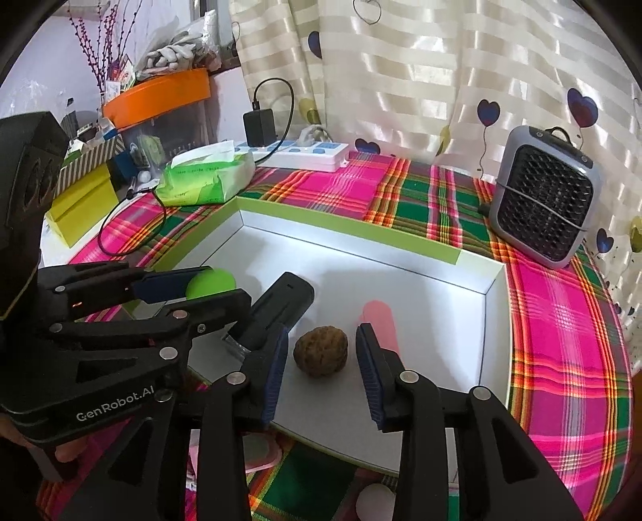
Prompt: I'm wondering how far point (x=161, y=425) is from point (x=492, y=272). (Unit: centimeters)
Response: Around 21 centimeters.

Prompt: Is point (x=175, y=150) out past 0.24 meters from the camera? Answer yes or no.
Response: yes

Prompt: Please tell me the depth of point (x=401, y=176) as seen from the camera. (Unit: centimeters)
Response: Point (x=401, y=176) sits about 33 centimeters away.

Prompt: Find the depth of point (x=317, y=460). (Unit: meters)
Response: Depth: 0.10 meters.

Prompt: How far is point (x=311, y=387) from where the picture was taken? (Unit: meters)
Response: About 0.13 meters from the camera.

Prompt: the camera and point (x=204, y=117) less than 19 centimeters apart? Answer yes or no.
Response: no

